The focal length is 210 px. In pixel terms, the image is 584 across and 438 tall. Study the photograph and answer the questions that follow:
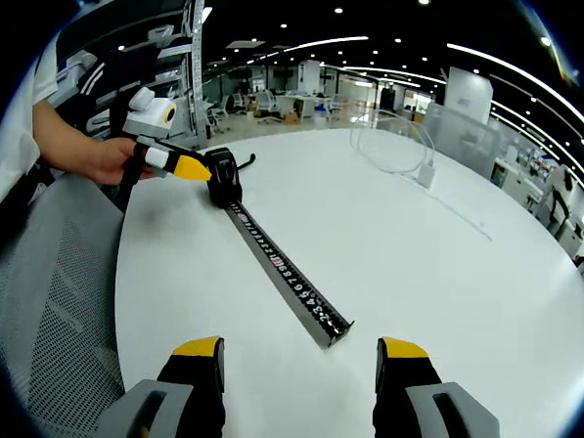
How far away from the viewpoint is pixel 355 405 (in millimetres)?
105

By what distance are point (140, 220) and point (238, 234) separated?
20.3 cm

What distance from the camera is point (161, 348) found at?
0.442 ft

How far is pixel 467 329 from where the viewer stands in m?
0.141

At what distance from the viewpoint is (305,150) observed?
0.539 m

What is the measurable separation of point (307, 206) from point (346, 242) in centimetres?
9.1

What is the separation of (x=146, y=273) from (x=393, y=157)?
63.6 centimetres

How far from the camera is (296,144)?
58.3cm

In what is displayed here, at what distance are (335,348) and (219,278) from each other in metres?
0.137

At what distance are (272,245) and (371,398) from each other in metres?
0.188

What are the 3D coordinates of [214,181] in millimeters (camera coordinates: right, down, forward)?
(-121, -60, 307)

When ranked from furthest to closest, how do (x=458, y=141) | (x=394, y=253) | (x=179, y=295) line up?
1. (x=458, y=141)
2. (x=394, y=253)
3. (x=179, y=295)

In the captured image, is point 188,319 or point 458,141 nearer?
point 188,319

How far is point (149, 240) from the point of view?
256 millimetres

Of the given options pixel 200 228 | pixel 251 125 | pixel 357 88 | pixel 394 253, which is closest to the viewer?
pixel 394 253

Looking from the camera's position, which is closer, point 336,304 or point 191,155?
point 336,304

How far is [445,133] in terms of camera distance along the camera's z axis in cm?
82.6

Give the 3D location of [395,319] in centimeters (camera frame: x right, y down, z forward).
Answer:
(10.1, 9.6, 16.6)

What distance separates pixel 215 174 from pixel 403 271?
29.1 centimetres

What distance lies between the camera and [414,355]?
6.7 cm

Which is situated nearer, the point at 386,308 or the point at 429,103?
the point at 386,308

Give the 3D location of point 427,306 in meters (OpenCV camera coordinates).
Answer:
(0.146, 0.091, 0.173)

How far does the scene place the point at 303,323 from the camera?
0.167 m
